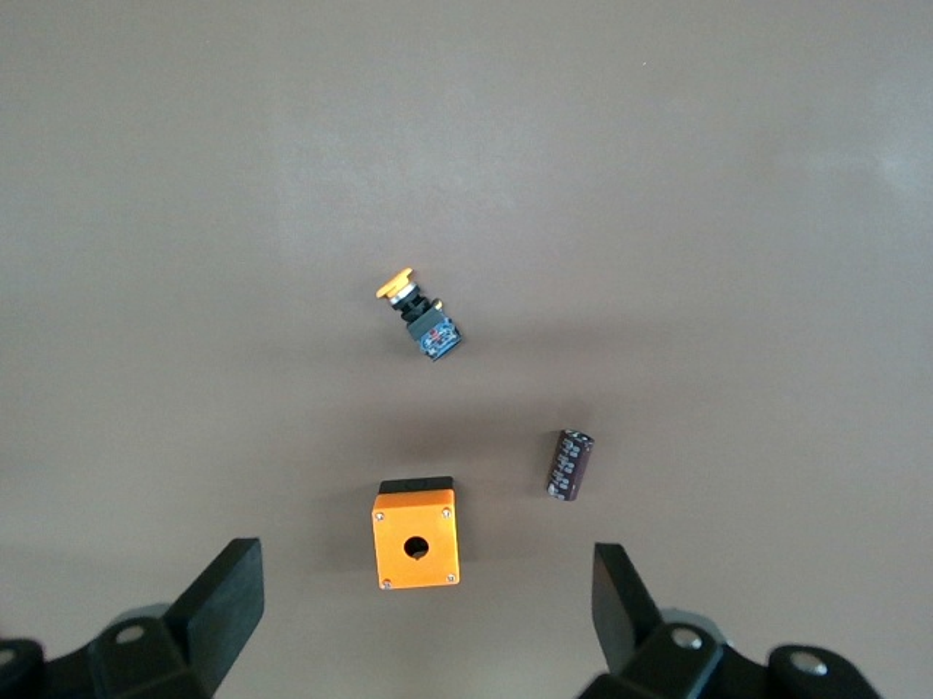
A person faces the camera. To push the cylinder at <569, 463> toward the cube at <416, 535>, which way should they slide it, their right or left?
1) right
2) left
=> 1)
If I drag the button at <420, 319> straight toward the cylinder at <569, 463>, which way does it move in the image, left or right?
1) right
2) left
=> 1)
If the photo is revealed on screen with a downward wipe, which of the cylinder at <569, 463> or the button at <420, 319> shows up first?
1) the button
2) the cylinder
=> 1)
